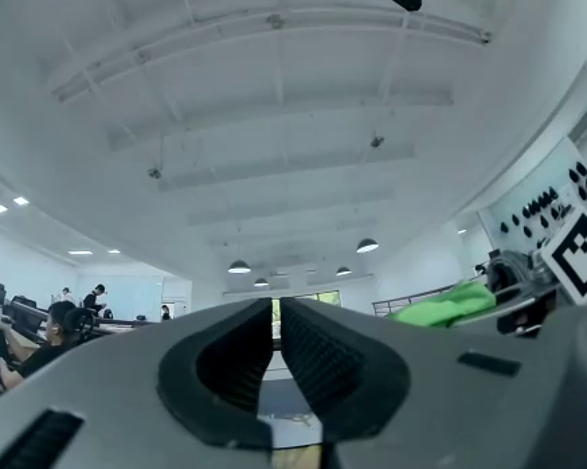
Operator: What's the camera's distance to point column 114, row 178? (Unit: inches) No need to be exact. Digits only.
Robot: 101
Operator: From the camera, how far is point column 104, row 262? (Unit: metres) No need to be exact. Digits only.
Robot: 4.26
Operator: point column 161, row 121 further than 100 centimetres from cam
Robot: yes
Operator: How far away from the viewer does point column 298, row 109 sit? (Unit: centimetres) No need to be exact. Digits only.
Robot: 241
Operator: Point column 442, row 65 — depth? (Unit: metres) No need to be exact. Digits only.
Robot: 1.87
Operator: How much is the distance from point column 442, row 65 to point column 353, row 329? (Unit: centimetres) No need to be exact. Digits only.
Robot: 357
